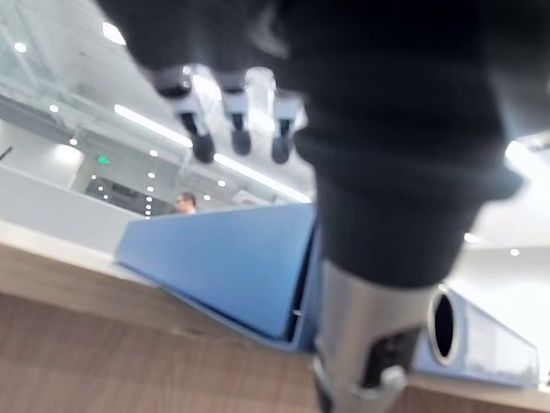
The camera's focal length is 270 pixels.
pixel (242, 307) distance to camera ... 0.099 metres
pixel (146, 43) distance to camera ... 0.072 metres
pixel (136, 340) distance to camera ... 0.139 metres
pixel (528, 348) distance to camera ... 0.209 metres
pixel (355, 359) distance to camera ... 0.069 metres
